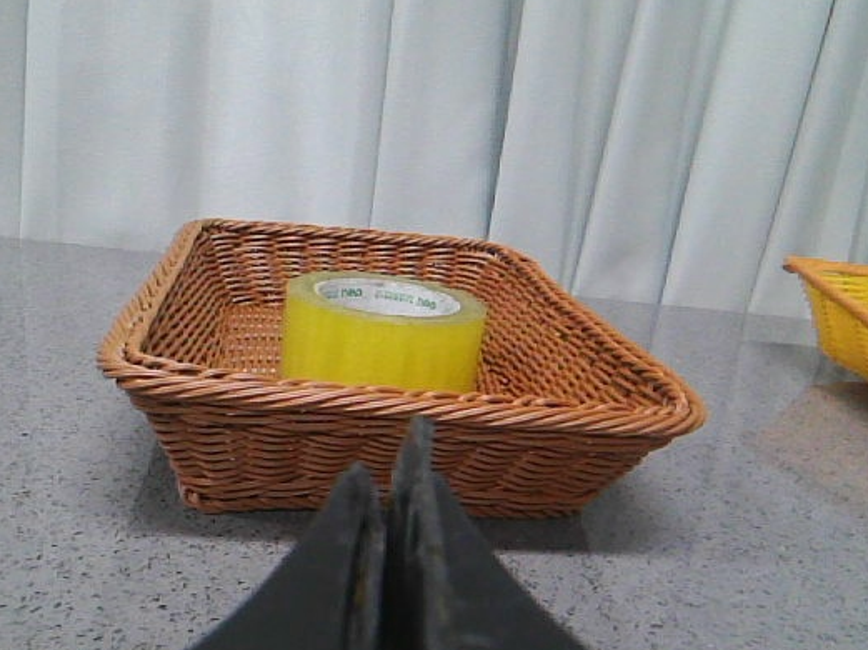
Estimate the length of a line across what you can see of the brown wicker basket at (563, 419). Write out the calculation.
True size ≈ 24.2 cm
Opposite edges: (99, 363), (673, 373)
Size in pixels = √((673 - 99)² + (373 - 363)²) = 574 px
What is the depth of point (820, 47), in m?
0.77
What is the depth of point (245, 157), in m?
0.75
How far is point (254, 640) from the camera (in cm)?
7.4
